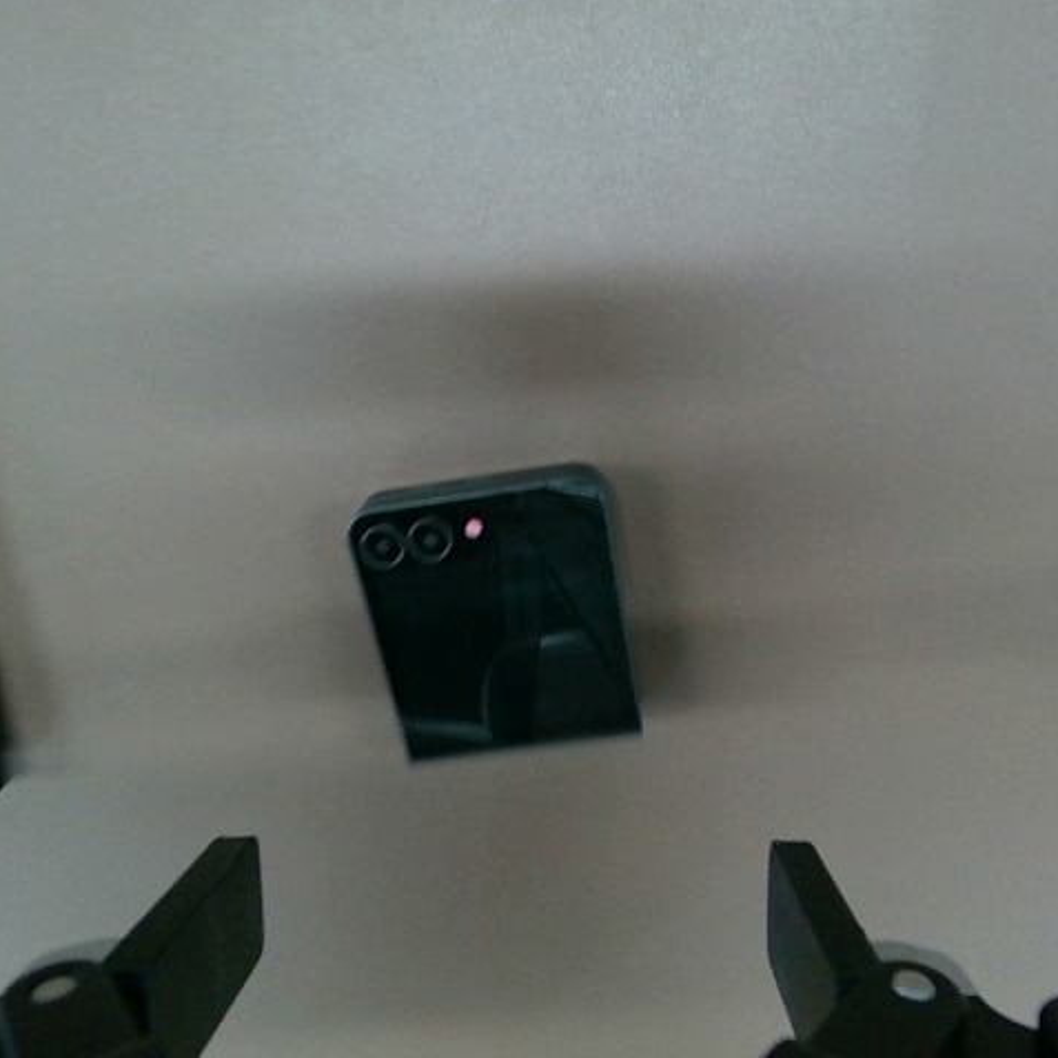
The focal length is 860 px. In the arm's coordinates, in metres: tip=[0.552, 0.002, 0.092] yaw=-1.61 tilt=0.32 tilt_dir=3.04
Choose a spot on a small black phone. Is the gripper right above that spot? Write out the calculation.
Small black phone: at (491, 586)
Spot straight below the gripper: (536, 657)
Gap right in the image ≈ -0.012 m
Gap up in the image ≈ 0.021 m
Image right, in the arm's axes = (cos(yaw), sin(yaw)) = (cos(-1.61), sin(-1.61)) = (-0.039, -0.999)
Image up, in the arm's axes = (-sin(yaw), cos(yaw)) = (0.999, -0.039)
Move = gap right × image right + gap up × image up = -0.012 × (-0.039, -0.999) + 0.021 × (0.999, -0.039) = (0.021, 0.011) m
New position = tip + move = (0.552, 0.002) + (0.021, 0.011) = (0.573, 0.013) m
Distance to move = √(0.021² + 0.011²) = 0.024 m
Lined up (within 0.02 m)? 0.024 ≥ 0.02, so no
